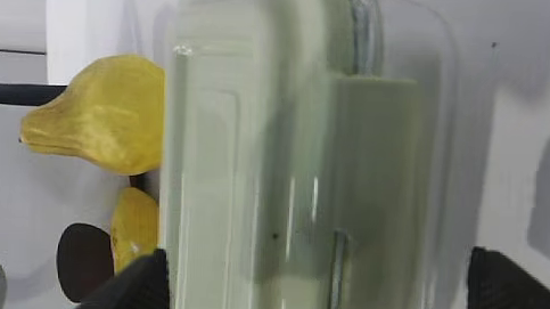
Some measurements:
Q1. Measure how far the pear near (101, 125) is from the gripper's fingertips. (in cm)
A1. approx 24.3 centimetres

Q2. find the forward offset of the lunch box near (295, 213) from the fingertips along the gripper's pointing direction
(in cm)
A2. Approximately 0.9 centimetres.

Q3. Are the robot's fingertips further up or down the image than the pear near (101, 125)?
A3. Down.

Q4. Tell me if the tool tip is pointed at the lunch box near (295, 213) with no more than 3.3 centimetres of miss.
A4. yes

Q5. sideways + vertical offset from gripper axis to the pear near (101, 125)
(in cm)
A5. Left by 11.9 centimetres / down by 3.8 centimetres.

